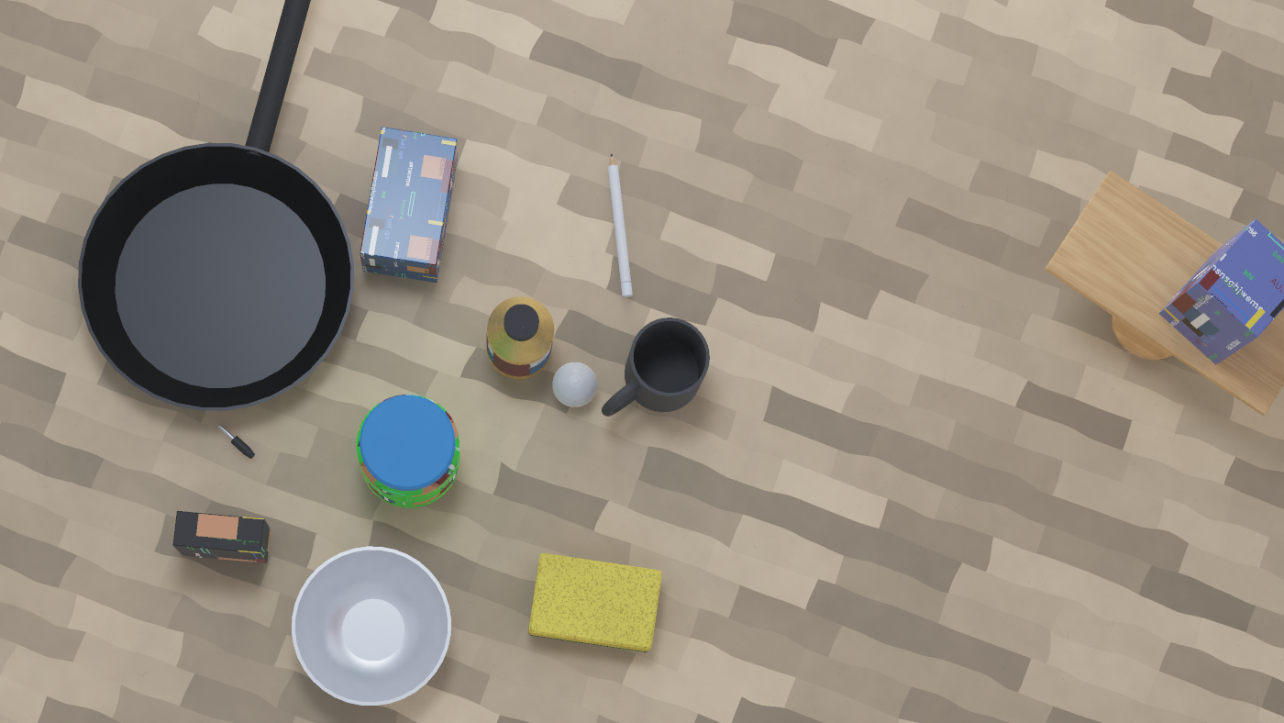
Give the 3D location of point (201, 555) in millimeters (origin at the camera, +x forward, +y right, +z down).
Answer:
(2394, -383, 169)

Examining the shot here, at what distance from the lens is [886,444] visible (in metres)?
2.466

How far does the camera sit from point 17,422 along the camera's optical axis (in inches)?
95.34

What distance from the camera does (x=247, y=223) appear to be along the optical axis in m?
2.462

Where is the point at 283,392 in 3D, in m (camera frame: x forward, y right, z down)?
(2.395, -0.311, 0.027)

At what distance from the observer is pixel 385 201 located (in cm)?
240.1

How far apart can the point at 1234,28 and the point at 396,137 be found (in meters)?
0.786

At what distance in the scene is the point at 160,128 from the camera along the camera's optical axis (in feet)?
8.124

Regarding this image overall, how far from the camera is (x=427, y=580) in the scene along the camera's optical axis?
2.381 m

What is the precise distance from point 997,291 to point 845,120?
20.8 cm

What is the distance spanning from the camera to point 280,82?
2434mm

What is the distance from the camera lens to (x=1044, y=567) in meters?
2.455

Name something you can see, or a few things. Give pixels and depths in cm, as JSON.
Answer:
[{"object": "sponge", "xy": [594, 602], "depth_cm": 239.1}, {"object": "pan", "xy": [219, 264], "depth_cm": 245.4}]

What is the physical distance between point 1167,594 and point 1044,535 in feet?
0.397

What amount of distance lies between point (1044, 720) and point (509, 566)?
0.491 m
